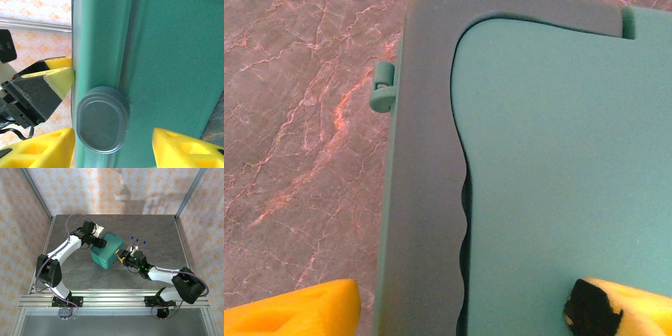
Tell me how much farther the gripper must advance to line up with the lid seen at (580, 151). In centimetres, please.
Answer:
2.2 centimetres
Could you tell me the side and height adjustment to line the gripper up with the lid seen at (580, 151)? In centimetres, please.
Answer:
3.7 centimetres to the right; 3.9 centimetres up
